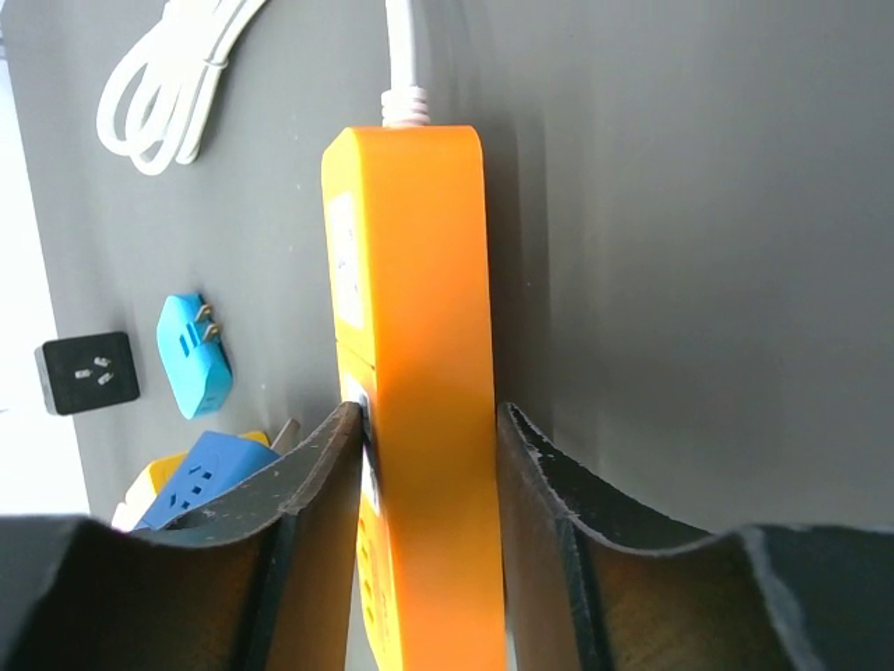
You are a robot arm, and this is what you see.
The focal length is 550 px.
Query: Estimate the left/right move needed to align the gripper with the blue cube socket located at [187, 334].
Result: 14.2 cm left
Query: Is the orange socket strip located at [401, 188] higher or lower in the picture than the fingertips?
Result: higher
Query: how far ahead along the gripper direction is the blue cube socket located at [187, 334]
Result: ~12.0 cm
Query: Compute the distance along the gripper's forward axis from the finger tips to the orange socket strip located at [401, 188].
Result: ~2.3 cm
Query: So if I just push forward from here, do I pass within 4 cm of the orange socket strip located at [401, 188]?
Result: nope
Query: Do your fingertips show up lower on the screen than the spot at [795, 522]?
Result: nope
